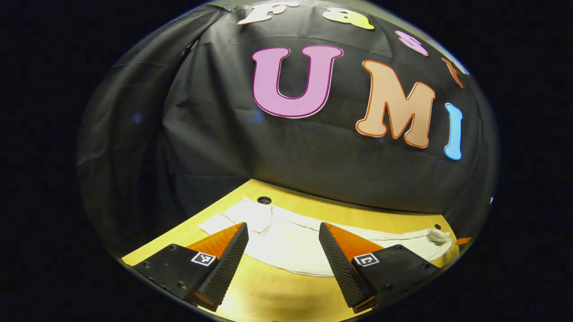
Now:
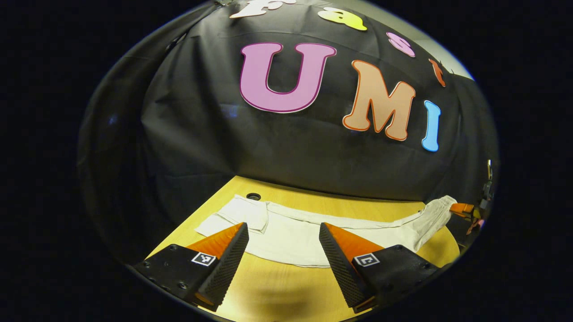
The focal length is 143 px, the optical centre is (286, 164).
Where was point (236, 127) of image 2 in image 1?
[250, 132]
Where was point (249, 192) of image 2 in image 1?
[261, 196]
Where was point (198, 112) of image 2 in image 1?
[215, 117]
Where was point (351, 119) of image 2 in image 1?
[365, 124]
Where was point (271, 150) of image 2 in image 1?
[284, 155]
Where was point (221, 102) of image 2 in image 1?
[235, 107]
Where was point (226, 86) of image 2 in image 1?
[240, 92]
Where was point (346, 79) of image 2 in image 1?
[358, 81]
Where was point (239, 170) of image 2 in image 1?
[255, 173]
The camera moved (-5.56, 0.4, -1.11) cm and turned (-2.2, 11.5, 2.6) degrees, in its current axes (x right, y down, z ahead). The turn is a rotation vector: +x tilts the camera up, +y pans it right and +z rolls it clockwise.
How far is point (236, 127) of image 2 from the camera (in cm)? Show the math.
In image 1: (250, 132)
Lens distortion: too large to triangulate
Depth ≈ 47.5 cm
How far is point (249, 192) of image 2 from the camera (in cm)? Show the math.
In image 1: (261, 196)
Lens distortion: too large to triangulate
Depth ≈ 52.1 cm
